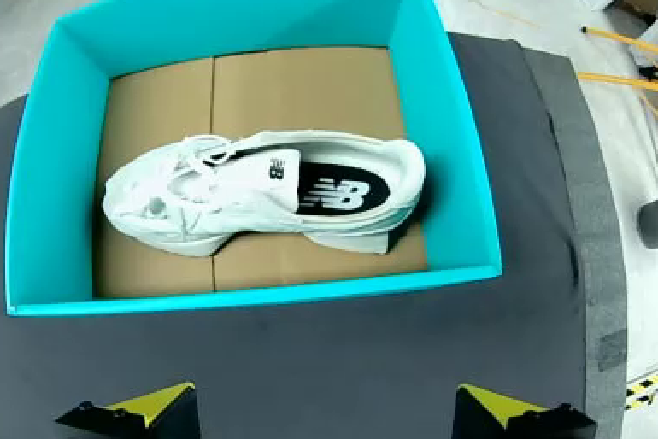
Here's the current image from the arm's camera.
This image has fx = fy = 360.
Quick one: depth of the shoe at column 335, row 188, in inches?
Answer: 12.0 in
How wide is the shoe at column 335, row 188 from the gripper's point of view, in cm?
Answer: 7.6 cm
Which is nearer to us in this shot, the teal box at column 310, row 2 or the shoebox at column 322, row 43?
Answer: the teal box
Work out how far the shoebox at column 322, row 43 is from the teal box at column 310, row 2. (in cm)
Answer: 7.3 cm
